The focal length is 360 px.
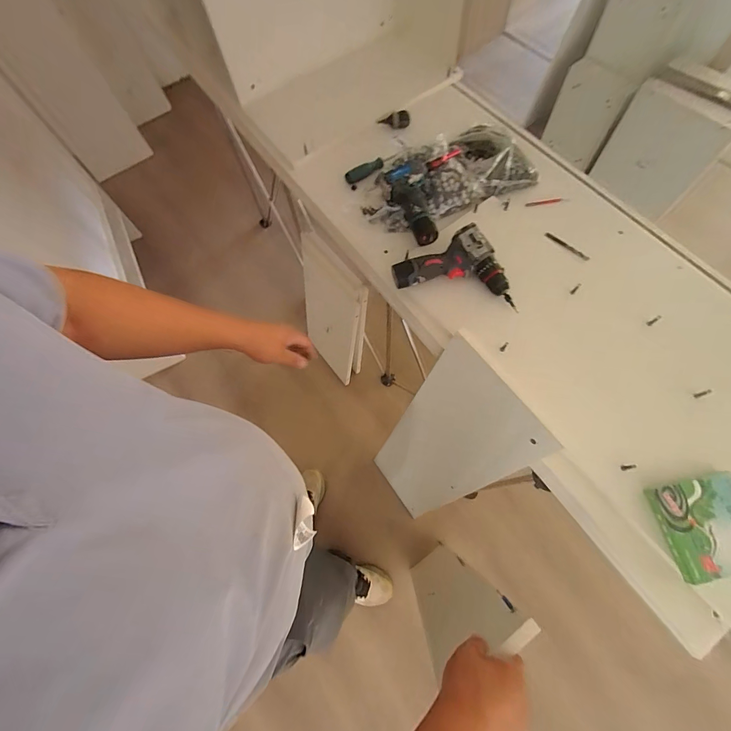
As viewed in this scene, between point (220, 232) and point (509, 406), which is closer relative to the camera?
point (509, 406)

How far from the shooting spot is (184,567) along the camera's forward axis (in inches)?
9.79

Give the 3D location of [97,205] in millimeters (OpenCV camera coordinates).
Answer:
(-1524, -910, 2051)

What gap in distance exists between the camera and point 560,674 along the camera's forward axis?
56.07 inches

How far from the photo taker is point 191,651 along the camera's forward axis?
22.8cm

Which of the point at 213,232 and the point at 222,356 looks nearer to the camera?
the point at 222,356

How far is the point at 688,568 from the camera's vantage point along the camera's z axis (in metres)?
0.590

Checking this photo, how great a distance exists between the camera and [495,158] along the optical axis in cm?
91.3

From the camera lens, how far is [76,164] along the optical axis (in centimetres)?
204.1

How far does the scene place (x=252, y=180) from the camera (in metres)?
2.364

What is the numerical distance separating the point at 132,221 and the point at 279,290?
3.408 ft

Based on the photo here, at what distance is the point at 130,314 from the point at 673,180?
261.8cm

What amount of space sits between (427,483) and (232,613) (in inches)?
37.16

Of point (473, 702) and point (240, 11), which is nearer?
point (473, 702)

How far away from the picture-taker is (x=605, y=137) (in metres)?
2.166

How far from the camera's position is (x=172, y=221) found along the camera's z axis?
237.5 cm

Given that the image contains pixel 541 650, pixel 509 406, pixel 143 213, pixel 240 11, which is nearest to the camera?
pixel 509 406

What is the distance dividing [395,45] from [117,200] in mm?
1915

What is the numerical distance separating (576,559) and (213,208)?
2.789 m

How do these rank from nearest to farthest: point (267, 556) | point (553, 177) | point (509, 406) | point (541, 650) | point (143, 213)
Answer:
point (267, 556)
point (509, 406)
point (553, 177)
point (541, 650)
point (143, 213)

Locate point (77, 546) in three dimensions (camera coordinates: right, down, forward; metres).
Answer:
(-0.159, 0.100, 0.199)

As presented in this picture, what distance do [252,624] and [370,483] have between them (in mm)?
1295

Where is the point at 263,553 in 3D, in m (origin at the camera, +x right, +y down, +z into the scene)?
(-0.096, 0.176, 0.338)
